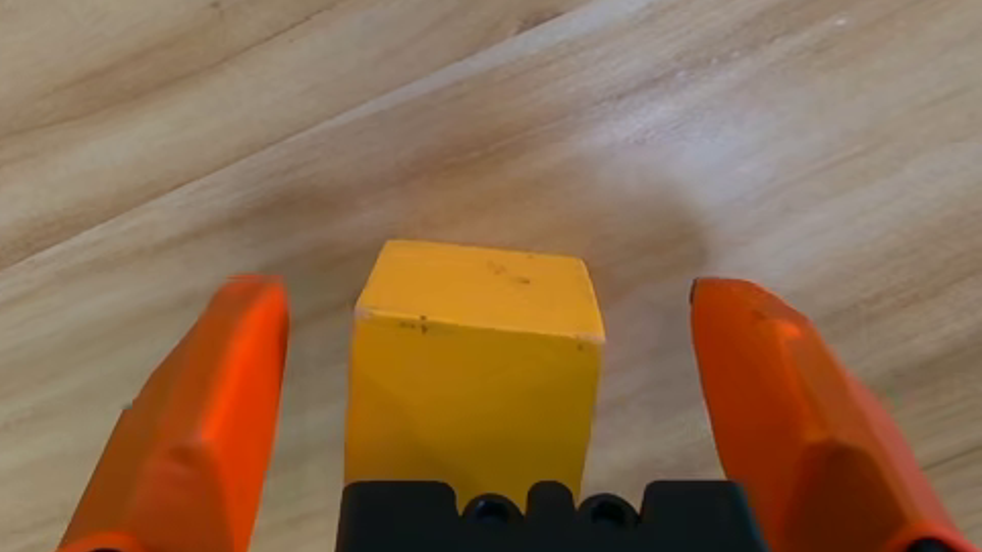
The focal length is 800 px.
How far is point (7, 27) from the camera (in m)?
0.155
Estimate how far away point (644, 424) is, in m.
0.173
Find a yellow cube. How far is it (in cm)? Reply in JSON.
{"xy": [473, 365], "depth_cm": 12.8}
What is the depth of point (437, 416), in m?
0.131
